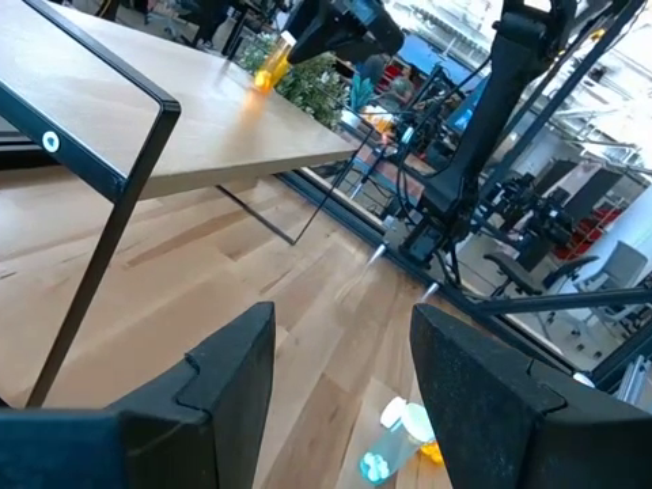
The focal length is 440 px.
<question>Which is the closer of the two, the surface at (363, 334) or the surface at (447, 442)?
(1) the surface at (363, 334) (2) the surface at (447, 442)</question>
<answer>2</answer>
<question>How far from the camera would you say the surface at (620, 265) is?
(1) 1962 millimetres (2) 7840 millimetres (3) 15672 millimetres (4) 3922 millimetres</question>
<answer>4</answer>
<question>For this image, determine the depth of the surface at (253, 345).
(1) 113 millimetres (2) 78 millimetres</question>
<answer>2</answer>
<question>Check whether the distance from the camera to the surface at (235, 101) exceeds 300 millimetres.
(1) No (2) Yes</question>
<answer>2</answer>
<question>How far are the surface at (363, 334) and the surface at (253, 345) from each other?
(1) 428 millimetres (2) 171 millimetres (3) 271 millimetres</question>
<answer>1</answer>
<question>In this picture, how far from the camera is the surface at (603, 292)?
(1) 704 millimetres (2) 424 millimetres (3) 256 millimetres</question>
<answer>1</answer>
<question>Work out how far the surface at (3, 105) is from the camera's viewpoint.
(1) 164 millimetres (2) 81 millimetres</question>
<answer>1</answer>
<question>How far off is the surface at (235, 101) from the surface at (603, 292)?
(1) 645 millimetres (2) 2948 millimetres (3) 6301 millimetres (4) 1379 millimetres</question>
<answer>1</answer>
